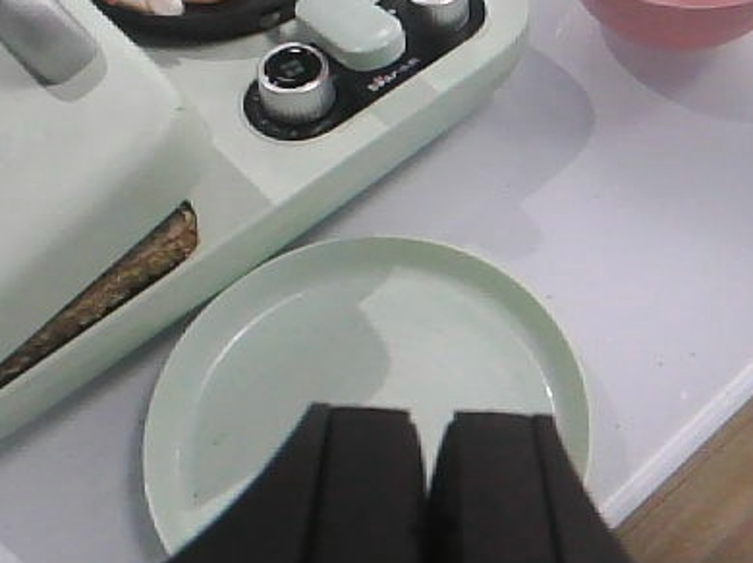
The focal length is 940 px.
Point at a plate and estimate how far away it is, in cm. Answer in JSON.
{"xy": [418, 326], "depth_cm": 43.1}
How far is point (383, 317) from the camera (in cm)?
43.4
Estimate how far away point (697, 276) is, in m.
0.449
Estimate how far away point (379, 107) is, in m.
0.433
